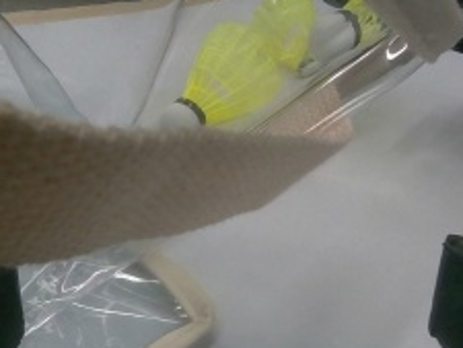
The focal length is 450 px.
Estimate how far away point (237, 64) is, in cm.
28.2
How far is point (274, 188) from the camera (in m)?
0.09
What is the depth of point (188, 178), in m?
0.06
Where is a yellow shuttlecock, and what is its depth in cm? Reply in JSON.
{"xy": [233, 79], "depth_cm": 28.2}
